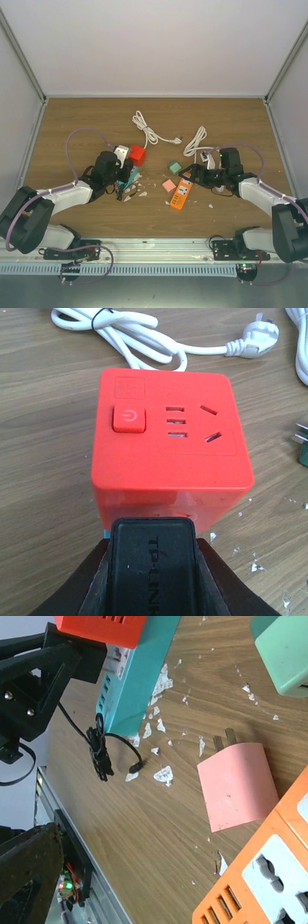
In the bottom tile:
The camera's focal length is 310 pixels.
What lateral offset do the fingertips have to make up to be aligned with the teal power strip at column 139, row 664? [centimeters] Left 5.3 cm
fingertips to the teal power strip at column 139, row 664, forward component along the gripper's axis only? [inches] Roughly 7.8 in
